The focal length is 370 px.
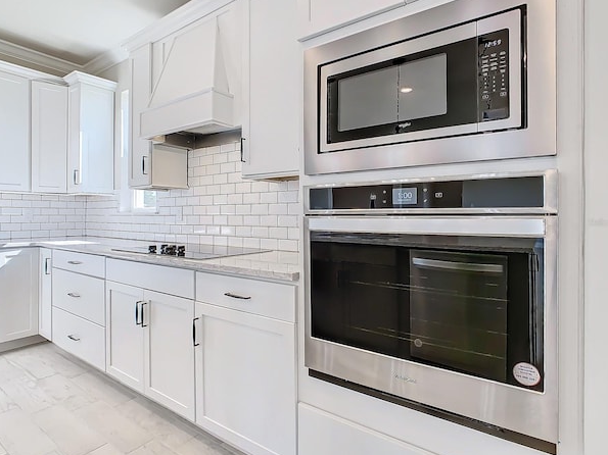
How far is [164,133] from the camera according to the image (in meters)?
2.39

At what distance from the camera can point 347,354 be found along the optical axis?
4.24 feet

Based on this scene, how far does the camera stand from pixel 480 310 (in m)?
1.02

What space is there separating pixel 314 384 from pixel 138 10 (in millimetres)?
2958

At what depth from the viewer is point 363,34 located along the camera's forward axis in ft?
4.07

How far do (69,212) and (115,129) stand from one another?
1120 mm

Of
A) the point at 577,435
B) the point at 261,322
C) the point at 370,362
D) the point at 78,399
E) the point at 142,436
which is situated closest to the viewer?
the point at 577,435

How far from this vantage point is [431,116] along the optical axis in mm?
1102

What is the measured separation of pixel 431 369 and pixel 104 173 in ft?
11.4

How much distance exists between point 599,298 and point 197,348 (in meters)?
1.63

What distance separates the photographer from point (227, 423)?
174 centimetres

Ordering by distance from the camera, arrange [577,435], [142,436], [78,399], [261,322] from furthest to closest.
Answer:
[78,399], [142,436], [261,322], [577,435]

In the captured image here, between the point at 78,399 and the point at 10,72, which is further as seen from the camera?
the point at 10,72

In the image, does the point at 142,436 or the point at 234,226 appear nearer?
the point at 142,436

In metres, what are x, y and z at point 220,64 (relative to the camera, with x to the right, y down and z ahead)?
(-0.49, -0.96, 2.16)

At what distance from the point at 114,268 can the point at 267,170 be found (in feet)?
4.06

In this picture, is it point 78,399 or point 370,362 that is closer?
point 370,362

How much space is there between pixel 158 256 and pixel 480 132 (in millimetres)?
1743

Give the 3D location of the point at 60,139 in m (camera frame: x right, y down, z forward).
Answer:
(-2.30, -0.84, 3.47)

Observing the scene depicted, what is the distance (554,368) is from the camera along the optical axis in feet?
3.03

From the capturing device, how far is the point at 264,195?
245 cm

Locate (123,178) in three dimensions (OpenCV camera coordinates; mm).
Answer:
(-1749, -480, 3555)

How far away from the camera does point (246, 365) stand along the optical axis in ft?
5.40
